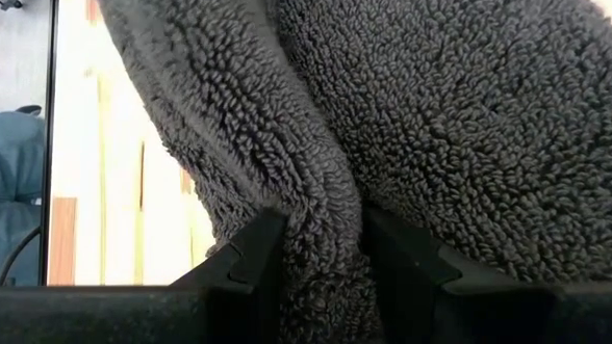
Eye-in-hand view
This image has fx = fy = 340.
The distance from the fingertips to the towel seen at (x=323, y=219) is 20 mm.
